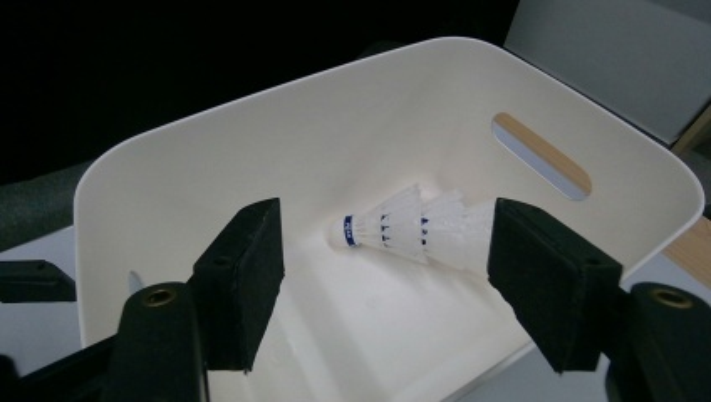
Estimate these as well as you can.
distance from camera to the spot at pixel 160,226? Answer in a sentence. The camera is 21.8cm from the spot at pixel 160,226.
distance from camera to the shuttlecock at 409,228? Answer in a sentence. The camera is 27.9cm from the shuttlecock at 409,228.
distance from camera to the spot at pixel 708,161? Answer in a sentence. The camera is 122.4cm from the spot at pixel 708,161.
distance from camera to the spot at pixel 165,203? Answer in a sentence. The camera is 21.6cm from the spot at pixel 165,203.
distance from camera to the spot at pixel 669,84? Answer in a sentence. The camera is 109.9cm from the spot at pixel 669,84.
